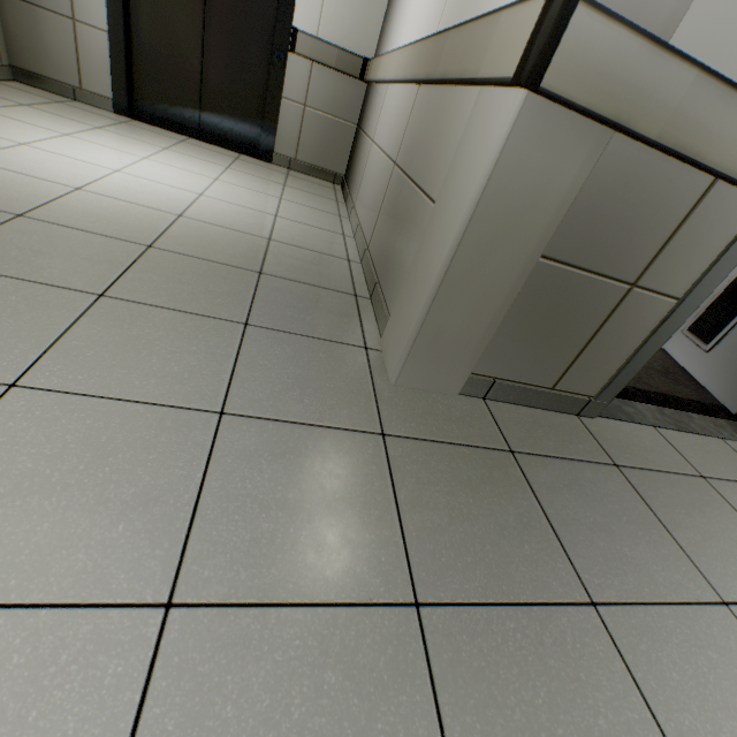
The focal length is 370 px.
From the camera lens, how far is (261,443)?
3.37 feet

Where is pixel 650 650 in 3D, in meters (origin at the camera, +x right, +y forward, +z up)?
(0.69, 0.90, -0.69)

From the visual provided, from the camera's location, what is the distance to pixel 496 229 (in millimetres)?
1111

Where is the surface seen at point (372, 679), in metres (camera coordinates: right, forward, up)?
(0.01, 0.68, -0.58)

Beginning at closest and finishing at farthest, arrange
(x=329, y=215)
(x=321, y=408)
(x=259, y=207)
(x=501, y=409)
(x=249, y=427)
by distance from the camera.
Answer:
(x=249, y=427) < (x=321, y=408) < (x=501, y=409) < (x=259, y=207) < (x=329, y=215)

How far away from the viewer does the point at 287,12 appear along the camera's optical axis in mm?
3271

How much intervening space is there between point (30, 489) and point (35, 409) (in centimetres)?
24

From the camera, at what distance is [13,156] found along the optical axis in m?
2.04

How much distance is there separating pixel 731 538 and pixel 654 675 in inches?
32.6

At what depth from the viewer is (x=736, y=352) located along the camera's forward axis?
2414 millimetres

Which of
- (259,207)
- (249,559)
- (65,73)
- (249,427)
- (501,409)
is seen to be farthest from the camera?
(65,73)

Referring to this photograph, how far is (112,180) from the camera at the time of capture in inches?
87.1

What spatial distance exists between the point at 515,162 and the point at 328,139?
11.7 feet

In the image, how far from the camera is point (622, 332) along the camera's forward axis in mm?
1452

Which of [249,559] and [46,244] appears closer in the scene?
[249,559]

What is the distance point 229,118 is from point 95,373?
12.6ft

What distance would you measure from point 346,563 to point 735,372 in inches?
114

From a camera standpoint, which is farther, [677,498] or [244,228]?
[244,228]

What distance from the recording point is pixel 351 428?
1.18m

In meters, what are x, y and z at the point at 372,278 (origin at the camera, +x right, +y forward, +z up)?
(0.02, 2.04, 0.50)

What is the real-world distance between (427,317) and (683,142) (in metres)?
0.83

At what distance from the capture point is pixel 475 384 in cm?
151

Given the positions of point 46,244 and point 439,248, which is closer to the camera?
point 439,248
